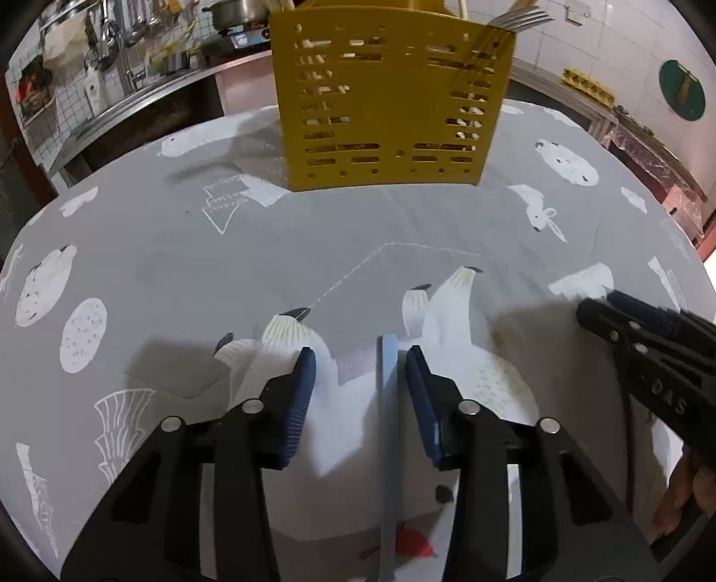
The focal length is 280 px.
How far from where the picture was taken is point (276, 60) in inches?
4.36

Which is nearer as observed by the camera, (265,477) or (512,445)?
(512,445)

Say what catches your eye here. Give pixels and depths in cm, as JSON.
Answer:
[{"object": "flat pale blue handle", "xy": [387, 405], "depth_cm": 11.4}, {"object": "round table", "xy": [187, 250], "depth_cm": 15.8}, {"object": "yellow slotted caddy", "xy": [386, 102], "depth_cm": 14.3}]

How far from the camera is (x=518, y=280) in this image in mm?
150

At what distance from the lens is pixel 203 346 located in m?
0.126

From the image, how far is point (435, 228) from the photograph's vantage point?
171mm

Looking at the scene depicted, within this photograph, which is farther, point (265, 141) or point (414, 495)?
point (265, 141)

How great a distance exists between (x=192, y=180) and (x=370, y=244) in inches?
6.72

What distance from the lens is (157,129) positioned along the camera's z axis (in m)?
0.635

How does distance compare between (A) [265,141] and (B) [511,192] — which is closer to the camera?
(B) [511,192]

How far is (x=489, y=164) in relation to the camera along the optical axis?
0.217 m

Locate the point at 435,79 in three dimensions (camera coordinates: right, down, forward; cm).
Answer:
(4.8, -12.9, 13.1)

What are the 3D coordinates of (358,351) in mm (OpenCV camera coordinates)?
(0, 28, 128)

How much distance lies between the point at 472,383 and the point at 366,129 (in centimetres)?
16.0

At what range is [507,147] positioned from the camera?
23.8cm

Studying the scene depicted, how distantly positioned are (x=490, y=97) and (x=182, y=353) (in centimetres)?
24.5

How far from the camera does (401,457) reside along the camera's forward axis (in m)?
0.101

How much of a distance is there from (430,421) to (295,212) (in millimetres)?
150
